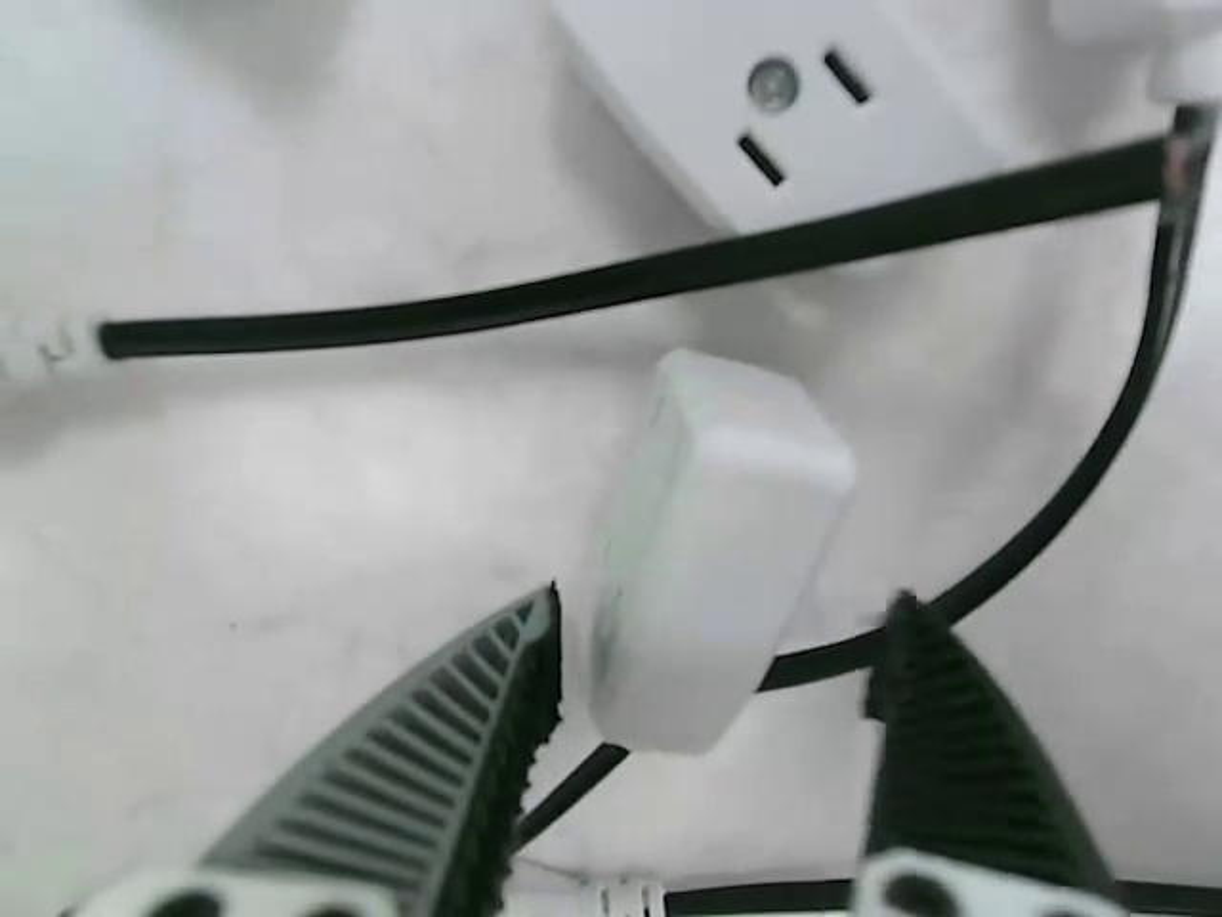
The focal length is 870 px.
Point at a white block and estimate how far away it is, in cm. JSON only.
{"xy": [726, 480], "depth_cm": 8.9}
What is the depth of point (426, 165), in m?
0.101
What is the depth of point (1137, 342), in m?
0.109
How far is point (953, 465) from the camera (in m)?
0.116
